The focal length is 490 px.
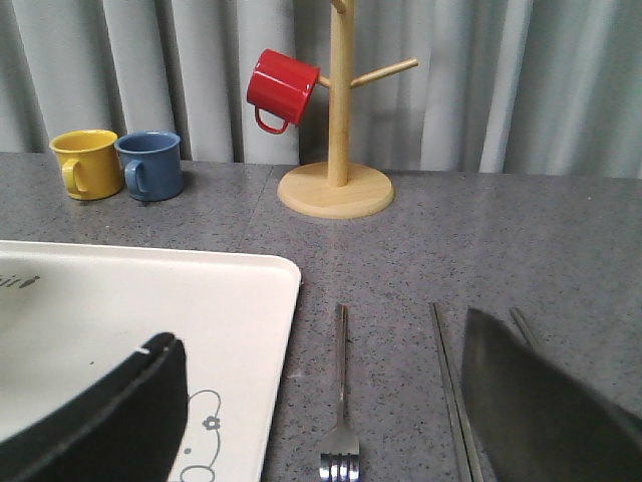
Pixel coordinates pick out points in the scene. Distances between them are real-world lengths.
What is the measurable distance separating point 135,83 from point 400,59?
360mm

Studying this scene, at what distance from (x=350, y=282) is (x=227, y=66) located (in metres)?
0.382

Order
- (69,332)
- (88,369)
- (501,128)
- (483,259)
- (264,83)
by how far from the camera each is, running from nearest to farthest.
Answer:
(88,369) → (69,332) → (483,259) → (264,83) → (501,128)

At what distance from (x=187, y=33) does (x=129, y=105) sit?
0.132 m

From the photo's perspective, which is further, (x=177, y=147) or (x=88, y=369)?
(x=177, y=147)

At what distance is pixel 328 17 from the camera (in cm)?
63.9

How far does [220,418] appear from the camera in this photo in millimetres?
332

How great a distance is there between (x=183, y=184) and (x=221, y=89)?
148 mm

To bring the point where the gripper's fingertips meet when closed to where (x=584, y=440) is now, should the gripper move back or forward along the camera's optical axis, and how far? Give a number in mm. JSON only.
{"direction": "back", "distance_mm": 47}

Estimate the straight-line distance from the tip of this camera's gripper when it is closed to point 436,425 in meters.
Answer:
0.248

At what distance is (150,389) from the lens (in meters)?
0.095

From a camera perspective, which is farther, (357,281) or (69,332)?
(357,281)

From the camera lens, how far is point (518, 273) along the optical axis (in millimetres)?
482

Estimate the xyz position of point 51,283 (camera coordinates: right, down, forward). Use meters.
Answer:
(-0.244, 0.050, 0.456)

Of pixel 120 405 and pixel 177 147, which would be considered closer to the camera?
pixel 120 405

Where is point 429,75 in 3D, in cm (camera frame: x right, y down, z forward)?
(14.4, -19.8, 64.0)

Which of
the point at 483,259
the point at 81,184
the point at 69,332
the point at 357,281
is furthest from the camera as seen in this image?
the point at 81,184

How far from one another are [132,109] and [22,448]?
692mm

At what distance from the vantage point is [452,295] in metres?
0.452

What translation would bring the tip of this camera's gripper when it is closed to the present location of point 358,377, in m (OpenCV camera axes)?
(0.027, 0.077, 0.250)

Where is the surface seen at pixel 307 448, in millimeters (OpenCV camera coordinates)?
(-7, 139, 316)

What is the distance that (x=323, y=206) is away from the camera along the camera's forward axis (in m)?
0.578

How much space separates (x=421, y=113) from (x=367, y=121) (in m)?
0.074

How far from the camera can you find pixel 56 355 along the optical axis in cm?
37.9

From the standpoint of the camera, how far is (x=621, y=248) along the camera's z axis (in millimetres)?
524

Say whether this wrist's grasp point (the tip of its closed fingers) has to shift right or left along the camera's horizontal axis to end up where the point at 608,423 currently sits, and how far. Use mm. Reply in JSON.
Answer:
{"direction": "right", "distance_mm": 39}

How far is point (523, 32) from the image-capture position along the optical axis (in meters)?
0.603
